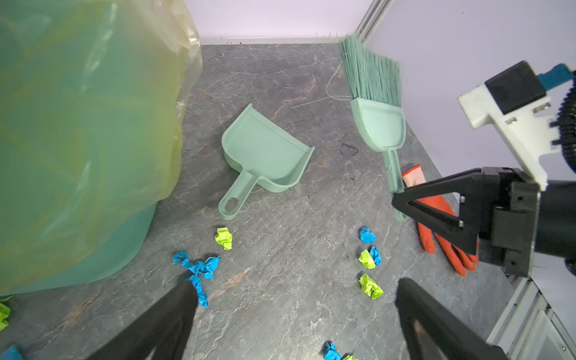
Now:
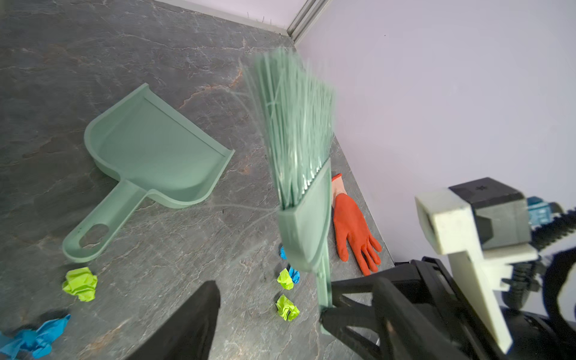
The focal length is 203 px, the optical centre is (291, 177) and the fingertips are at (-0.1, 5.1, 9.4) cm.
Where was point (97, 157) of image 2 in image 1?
[229, 154]
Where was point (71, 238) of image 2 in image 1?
[221, 204]
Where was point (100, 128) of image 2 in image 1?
[228, 136]
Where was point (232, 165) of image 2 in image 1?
[313, 159]
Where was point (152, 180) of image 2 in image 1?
[260, 170]
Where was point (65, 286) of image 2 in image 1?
[217, 237]
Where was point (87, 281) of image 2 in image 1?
[227, 236]
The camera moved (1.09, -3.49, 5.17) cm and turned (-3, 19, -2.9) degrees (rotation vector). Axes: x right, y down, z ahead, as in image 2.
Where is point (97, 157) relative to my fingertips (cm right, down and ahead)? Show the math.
In image 1: (229, 154)
Lens distortion: small
With the camera's turn undone = (229, 154) rotated by (3, -19, 2.9) degrees = (145, 132)
Disparity in x = 145 - 97 = 48 px
Pixels from centre = 145 - 291 = -146 px
Depth = (focal length * move right - pixels from centre * move ahead) / disparity = (203 * 1.09 - (-146) * 5.17) / 48 = (221.27 - (-754.82)) / 48 = 976.09 / 48 = 20.3 cm
Right of the camera = (x - centre x) * depth / focal length = (97 - 291) * 20.3 / 203 = -19.4 cm
Down from the camera = (y - centre y) * depth / focal length = (157 - 177) * 20.3 / 203 = -2.0 cm
Offset = (right, down, depth) - fingertips = (-19.4, -2.0, 20.3) - (-0.1, 5.1, 9.4) = (-19.3, -7.1, 10.9) cm
Between the fingers? no
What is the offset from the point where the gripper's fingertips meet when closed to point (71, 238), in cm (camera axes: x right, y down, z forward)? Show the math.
In image 1: (221, 204)
Lens distortion: small
With the camera's turn undone = (221, 204) rotated by (3, -19, 2.9) degrees = (132, 191)
Disparity in x = 132 - 71 = 61 px
Pixels from centre = 132 - 291 = -159 px
Depth = (focal length * move right - pixels from centre * move ahead) / disparity = (203 * 1.09 - (-159) * 5.17) / 61 = (221.27 - (-822.03)) / 61 = 1043.3 / 61 = 17.1 cm
Right of the camera ~ -18.6 cm
Down from the camera ~ 4.8 cm
Offset = (right, down, depth) - fingertips = (-18.6, 4.8, 17.1) - (-0.1, 5.1, 9.4) = (-18.5, -0.3, 7.7) cm
Between the fingers? no
